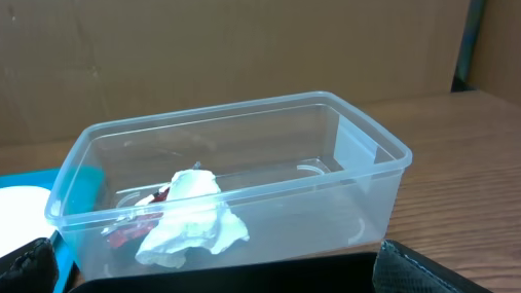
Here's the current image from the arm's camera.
the white tissue lateral offset from jaws:
left: 0.5 inches
the white tissue ahead of fingertips along the tool axis:
6.1 inches
